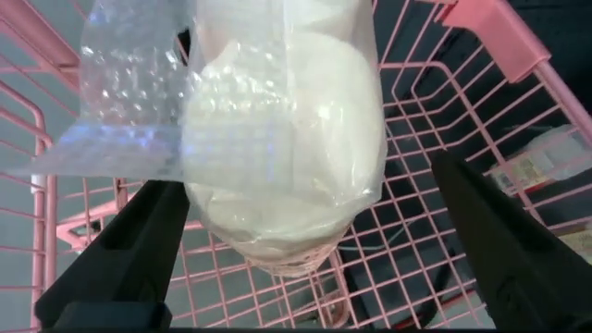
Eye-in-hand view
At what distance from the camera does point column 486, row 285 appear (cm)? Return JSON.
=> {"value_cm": 9}
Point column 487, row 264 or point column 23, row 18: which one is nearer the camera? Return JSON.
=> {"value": "point column 487, row 264"}
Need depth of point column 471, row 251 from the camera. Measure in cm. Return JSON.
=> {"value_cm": 10}
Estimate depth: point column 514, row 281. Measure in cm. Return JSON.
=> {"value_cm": 8}
